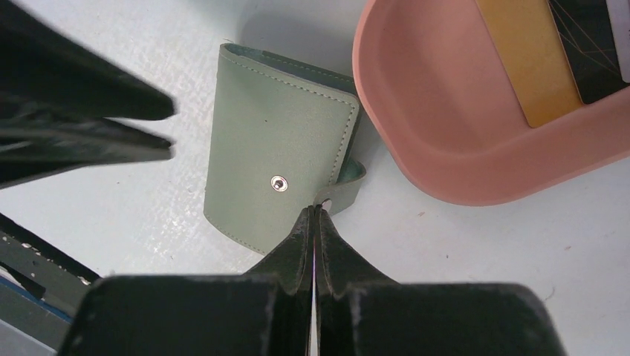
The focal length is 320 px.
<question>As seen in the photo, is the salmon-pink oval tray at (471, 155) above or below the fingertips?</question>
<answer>above</answer>
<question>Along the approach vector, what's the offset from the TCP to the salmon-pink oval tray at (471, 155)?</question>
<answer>2.9 centimeters</answer>
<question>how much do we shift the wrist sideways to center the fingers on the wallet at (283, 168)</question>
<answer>left 1.5 centimeters</answer>
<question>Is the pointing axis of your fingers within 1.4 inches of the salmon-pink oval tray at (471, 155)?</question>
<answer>no</answer>
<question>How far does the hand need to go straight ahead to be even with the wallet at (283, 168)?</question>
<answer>2.0 centimeters</answer>
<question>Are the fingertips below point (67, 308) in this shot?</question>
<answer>no</answer>
